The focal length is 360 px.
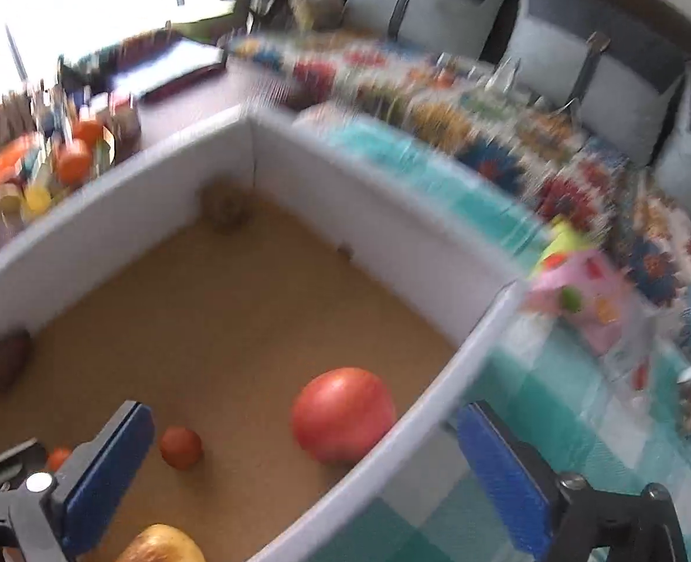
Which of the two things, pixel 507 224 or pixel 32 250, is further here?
pixel 507 224

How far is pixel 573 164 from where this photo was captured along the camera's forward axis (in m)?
0.669

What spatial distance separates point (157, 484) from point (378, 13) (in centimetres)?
132.5

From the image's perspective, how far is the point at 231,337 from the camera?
28.3 cm

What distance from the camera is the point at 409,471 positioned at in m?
0.239

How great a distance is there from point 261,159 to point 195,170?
6.6 centimetres

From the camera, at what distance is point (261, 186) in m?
0.368

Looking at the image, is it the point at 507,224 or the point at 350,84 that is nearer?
the point at 507,224

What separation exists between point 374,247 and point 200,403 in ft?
0.617

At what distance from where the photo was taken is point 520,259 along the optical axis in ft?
1.214

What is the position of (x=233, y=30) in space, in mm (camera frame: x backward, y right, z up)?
(-1040, -374, 926)

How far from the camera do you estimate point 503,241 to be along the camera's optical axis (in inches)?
15.08

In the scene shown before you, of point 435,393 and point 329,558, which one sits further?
point 329,558

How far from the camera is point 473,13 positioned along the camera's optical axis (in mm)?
845

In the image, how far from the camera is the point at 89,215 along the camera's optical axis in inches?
10.04

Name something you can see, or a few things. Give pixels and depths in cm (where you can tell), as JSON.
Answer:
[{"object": "teal checked cloth", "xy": [562, 425], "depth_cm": 26.6}, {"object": "grey sofa", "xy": [615, 78]}, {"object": "red apple", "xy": [343, 423], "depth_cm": 19.7}]

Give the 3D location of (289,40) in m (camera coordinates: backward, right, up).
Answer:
(-0.934, -0.149, 0.750)

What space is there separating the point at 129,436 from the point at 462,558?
25.1 cm
